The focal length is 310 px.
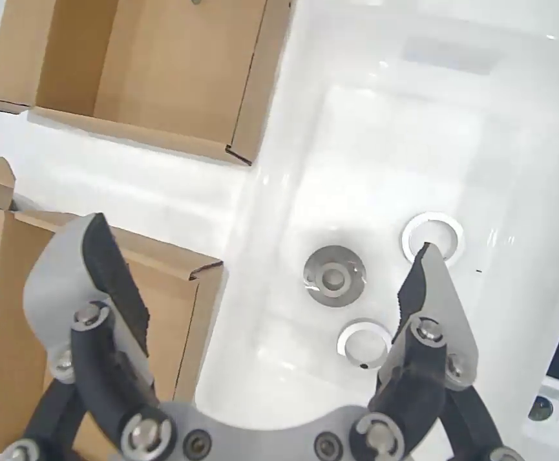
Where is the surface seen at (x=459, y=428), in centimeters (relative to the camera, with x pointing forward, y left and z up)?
(7.4, -4.4, -4.8)

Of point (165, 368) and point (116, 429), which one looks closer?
point (116, 429)

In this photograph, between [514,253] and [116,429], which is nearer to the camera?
[116,429]

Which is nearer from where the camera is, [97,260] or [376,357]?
[97,260]

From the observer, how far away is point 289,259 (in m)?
0.30

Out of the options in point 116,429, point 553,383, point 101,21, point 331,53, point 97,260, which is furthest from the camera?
point 553,383

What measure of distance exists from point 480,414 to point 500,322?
23.6cm

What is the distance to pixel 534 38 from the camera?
253 millimetres

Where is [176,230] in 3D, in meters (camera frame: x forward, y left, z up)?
(0.325, 0.110, 0.000)

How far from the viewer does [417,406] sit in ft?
0.23

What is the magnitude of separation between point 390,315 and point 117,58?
0.39m

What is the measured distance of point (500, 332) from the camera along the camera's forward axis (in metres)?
0.26

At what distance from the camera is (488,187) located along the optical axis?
0.26 meters

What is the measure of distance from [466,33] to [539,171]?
13.2cm

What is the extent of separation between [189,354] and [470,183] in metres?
0.29

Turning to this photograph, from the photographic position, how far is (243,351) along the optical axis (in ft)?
1.02

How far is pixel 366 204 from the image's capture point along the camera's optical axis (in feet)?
0.93

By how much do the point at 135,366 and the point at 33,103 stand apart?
332 millimetres

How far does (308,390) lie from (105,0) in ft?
1.51

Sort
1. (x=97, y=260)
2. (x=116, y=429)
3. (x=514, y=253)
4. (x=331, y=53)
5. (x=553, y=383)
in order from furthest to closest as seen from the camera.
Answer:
1. (x=553, y=383)
2. (x=331, y=53)
3. (x=514, y=253)
4. (x=97, y=260)
5. (x=116, y=429)

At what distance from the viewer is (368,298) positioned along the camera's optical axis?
11.20 inches

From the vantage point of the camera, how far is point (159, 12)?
317mm

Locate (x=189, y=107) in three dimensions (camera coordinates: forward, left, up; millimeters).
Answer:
(316, 94, 128)
